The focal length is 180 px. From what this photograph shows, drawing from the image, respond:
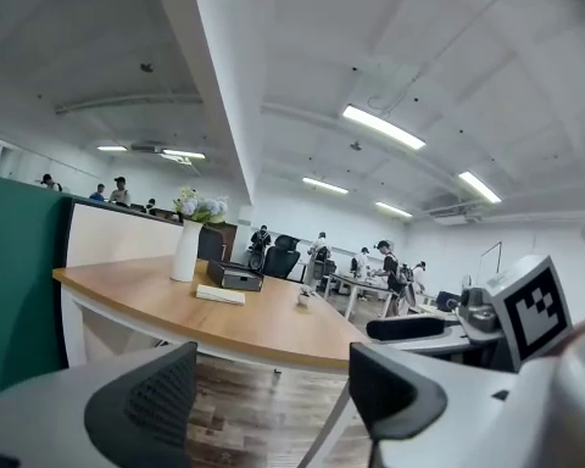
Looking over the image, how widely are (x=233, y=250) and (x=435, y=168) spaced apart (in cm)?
552.6

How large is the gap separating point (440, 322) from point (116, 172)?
7.643m

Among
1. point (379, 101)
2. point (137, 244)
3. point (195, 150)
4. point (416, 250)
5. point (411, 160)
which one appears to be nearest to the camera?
point (137, 244)

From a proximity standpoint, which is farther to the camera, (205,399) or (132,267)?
(205,399)

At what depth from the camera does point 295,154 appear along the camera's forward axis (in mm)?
4561

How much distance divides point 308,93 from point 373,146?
1582 mm

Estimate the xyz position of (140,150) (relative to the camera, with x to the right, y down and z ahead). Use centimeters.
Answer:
(-421.9, -254.5, 411.9)

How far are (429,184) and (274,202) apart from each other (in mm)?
4269

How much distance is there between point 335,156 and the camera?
14.276ft

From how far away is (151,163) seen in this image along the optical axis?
477.7 cm

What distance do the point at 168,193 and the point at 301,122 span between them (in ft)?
13.902

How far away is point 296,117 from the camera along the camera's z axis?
3.221 metres

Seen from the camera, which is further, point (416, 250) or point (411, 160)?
point (416, 250)

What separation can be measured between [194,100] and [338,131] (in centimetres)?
278.3

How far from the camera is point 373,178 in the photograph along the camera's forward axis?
15.936 feet

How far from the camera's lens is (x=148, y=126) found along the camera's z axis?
11.797 feet

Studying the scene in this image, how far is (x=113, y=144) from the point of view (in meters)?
3.921

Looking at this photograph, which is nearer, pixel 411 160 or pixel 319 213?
pixel 411 160

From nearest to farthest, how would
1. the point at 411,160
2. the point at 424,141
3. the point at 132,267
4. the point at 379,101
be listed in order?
the point at 132,267 < the point at 424,141 < the point at 379,101 < the point at 411,160

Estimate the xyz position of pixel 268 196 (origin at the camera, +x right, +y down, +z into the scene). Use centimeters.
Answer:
(-70.5, -113.4, 554.4)

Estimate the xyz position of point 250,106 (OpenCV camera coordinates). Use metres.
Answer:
(-0.567, -1.880, 2.426)

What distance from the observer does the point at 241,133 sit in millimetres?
2433

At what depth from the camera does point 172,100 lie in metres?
2.847
